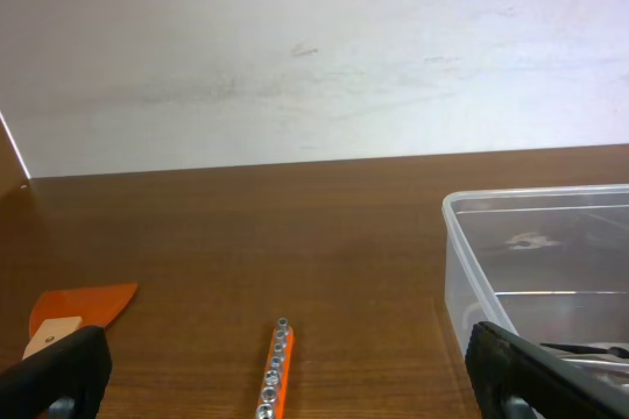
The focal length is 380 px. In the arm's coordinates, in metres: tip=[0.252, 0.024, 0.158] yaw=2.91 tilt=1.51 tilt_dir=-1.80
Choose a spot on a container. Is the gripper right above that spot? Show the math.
Container: pixel (555, 250)
Spot straight below the gripper: below the image
Gap right in the image ≈ 0.209 m
Gap up in the image ≈ 0.189 m
Image right, in the arm's axes = (cos(yaw), sin(yaw)) = (cos(2.91), sin(2.91)) = (-0.973, 0.230)
Image up, in the arm's axes = (-sin(yaw), cos(yaw)) = (-0.230, -0.973)
Move = gap right * image right + gap up * image up = 0.209 * (-0.973, 0.230) + 0.189 * (-0.230, -0.973) = (-0.247, -0.136) m
Target = tip + move = (0.252, 0.024) + (-0.247, -0.136) = (0.005, -0.112) m
Length of the move = sqrt((-0.247)^2 + (-0.136)^2) = 0.282 m
Lined up (within 0.02 m)? 0.282 >= 0.02, so no
